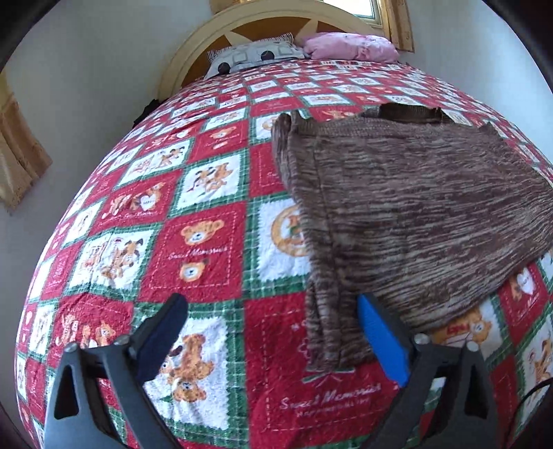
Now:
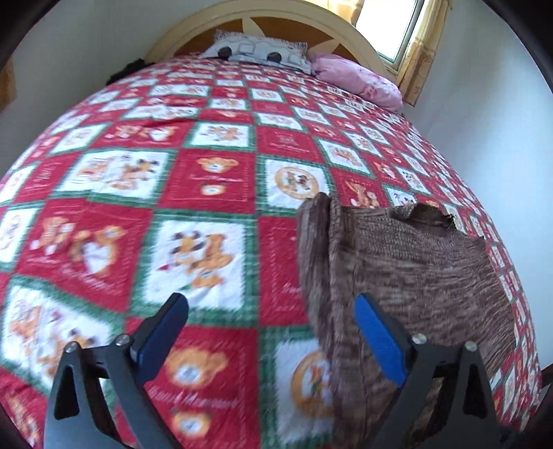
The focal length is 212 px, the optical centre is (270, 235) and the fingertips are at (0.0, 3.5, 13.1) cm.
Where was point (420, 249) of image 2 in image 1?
[397, 130]
